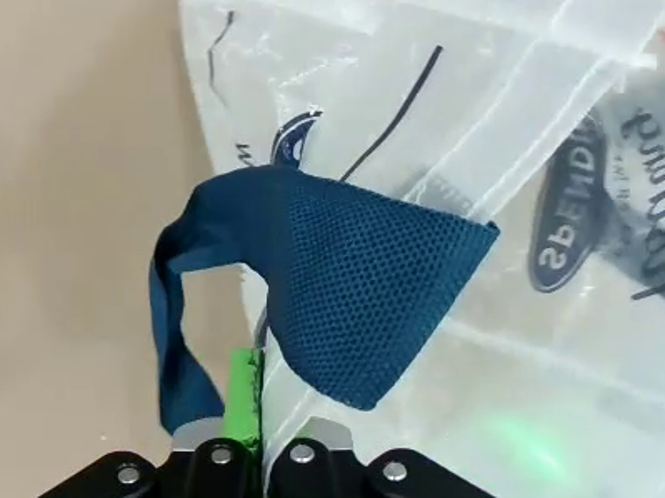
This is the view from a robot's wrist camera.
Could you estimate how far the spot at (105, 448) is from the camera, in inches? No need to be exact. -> 15
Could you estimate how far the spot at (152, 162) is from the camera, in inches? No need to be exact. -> 14
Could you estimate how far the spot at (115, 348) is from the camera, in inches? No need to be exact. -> 15
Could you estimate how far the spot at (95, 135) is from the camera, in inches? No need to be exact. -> 13
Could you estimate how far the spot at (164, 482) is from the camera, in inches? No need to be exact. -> 4
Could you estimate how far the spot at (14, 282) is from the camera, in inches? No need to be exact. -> 13
